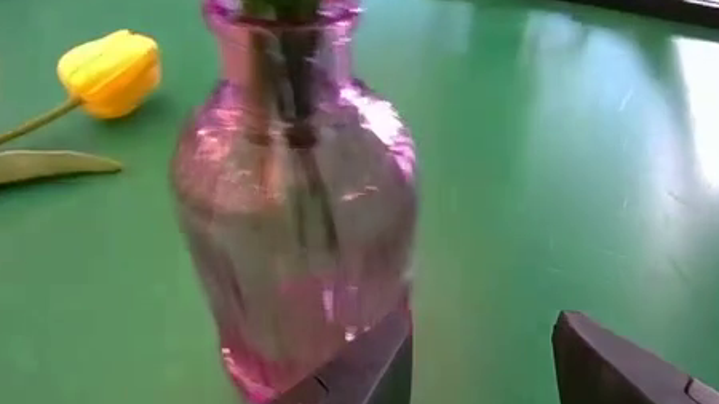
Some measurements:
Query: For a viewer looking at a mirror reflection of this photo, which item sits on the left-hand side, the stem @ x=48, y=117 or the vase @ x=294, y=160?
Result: the vase
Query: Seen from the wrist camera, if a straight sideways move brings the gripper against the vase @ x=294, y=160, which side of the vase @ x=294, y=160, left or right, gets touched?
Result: right
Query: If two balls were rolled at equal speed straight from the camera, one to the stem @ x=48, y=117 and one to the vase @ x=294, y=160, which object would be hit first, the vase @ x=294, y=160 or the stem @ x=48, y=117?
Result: the vase
